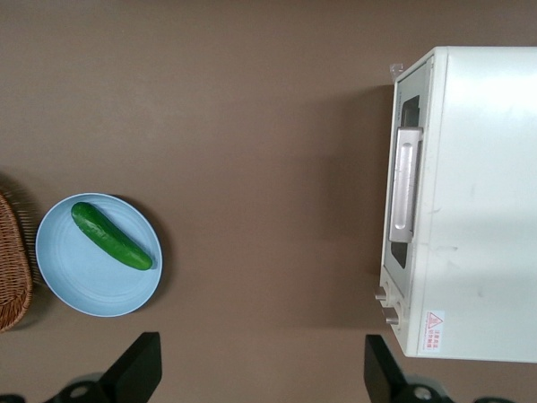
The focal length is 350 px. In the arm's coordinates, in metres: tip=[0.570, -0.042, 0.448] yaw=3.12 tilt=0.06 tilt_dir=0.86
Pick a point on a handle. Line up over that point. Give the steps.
Handle: pixel (409, 136)
Spot straight below the gripper: (295, 202)
Gap right in the picture ≈ 0.134 m
Gap up in the picture ≈ 0.098 m
Picture right, in the arm's axes = (cos(yaw), sin(yaw)) = (cos(3.12), sin(3.12)) = (-1.000, 0.022)
Picture up, in the arm's axes = (-sin(yaw), cos(yaw)) = (-0.022, -1.000)
Move = gap right × picture right + gap up × picture up = 0.134 × (-1.000, 0.022) + 0.098 × (-0.022, -1.000) = (-0.136, -0.095) m
Target = tip + move = (0.570, -0.042) + (-0.136, -0.095) = (0.434, -0.137) m
Distance to move = √((-0.136)² + (-0.095)²) = 0.166 m
Lined up to begin with (within 0.02 m)? 0.166 ≥ 0.02, so no
